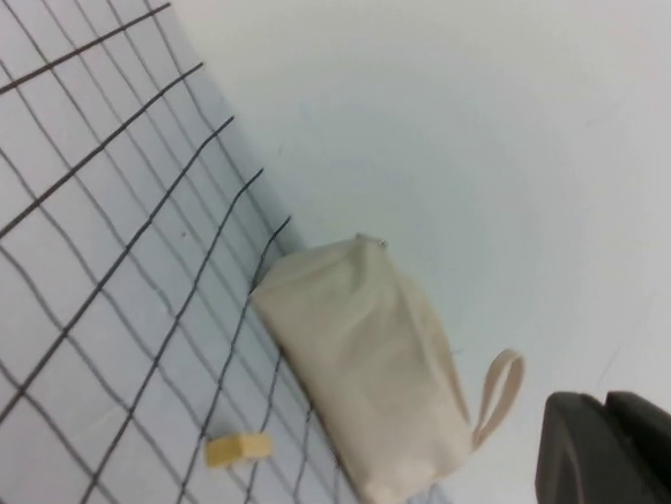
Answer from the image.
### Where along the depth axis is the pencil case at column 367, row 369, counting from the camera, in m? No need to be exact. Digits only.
0.50

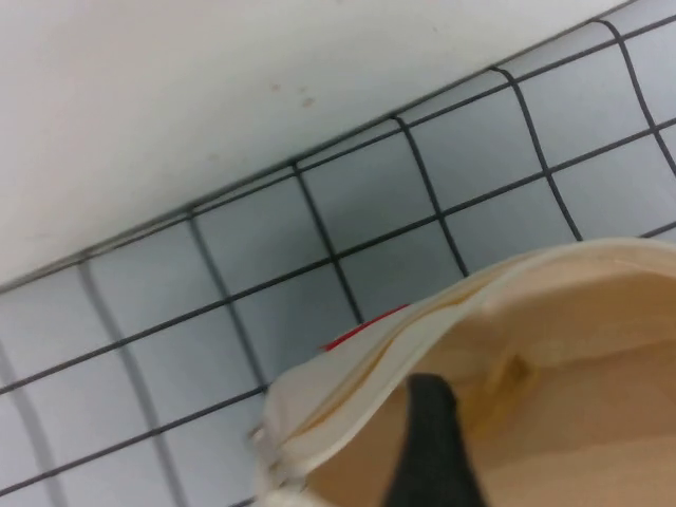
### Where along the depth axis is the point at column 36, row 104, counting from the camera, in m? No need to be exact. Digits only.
0.21

